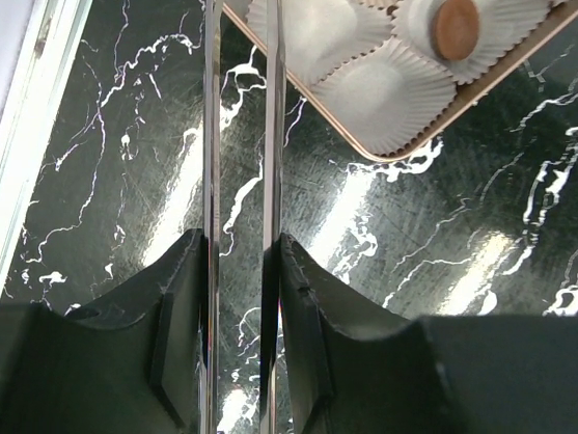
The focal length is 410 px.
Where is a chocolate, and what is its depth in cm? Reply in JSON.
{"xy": [455, 28], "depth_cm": 23.4}
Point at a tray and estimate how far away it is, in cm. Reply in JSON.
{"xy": [562, 14], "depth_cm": 20.4}
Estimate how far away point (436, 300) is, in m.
0.300
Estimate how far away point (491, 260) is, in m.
0.287
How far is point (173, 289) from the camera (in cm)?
8.9
